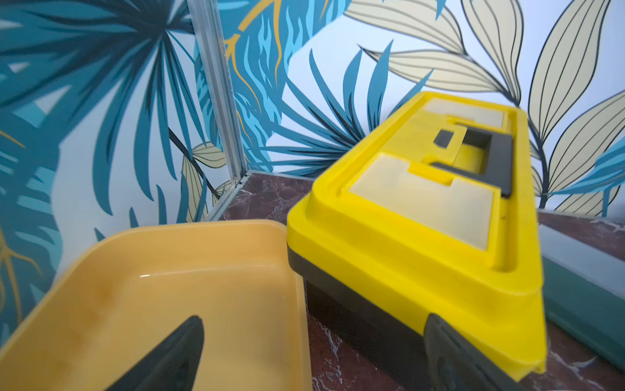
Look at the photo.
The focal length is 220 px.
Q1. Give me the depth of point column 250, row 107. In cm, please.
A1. I'd say 47.2 centimeters.

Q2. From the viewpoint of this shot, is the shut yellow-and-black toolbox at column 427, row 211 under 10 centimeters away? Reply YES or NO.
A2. NO

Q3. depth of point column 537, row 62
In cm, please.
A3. I'd estimate 34.6 centimeters.

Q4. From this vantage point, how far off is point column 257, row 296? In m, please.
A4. Point column 257, row 296 sits about 0.290 meters away.

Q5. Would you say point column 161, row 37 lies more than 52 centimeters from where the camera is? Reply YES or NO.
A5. NO

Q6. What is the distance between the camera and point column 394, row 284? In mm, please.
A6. Estimated at 142 millimeters.

